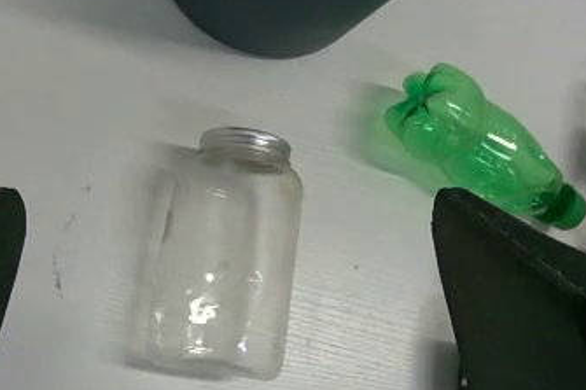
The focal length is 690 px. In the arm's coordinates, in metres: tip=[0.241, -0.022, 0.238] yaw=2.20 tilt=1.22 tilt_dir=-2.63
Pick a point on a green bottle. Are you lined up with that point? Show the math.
Green bottle: pixel (448, 126)
Going straight down, the gripper lands at: (106, 292)
Error right in the picture ≈ 0.196 m
Error up in the picture ≈ 0.100 m
Picture right, in the arm's axes = (cos(yaw), sin(yaw)) = (cos(2.20), sin(2.20)) = (-0.589, 0.808)
Picture up, in the arm's axes = (-sin(yaw), cos(yaw)) = (-0.808, -0.589)
Move = error right × picture right + error up × picture up = 0.196 × (-0.589, 0.808) + 0.100 × (-0.808, -0.589) = (-0.196, 0.099) m
New position = tip + move = (0.241, -0.022) + (-0.196, 0.099) = (0.045, 0.077) m
Length of the move = √((-0.196)² + 0.099²) = 0.220 m
Lined up (within 0.02 m)? 0.220 ≥ 0.02, so no
